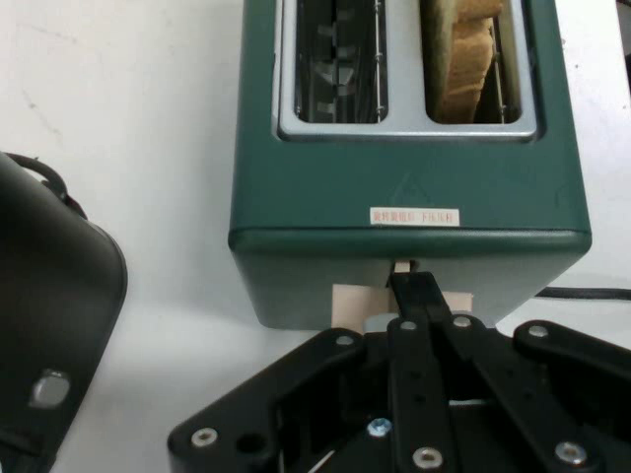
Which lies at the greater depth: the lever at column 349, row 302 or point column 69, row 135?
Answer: The more distant is point column 69, row 135.
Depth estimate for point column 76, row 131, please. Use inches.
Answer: Approximately 15.5 inches.
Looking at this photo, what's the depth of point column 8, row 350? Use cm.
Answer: That's 25.4 centimetres.
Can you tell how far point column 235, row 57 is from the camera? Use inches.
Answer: Roughly 16.3 inches.
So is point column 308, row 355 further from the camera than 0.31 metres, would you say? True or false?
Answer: False.
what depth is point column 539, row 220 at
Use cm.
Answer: The camera is 20.3 centimetres from point column 539, row 220.
